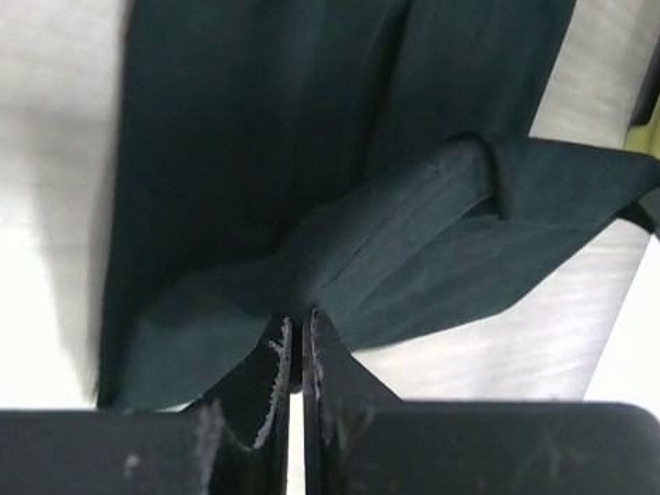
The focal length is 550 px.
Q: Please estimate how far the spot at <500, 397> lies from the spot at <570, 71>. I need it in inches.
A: 11.4 in.
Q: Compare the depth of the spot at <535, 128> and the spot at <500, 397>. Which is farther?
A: The spot at <500, 397>.
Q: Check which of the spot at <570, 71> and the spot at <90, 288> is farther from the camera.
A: The spot at <570, 71>.
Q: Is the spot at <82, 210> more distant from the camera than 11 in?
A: No.
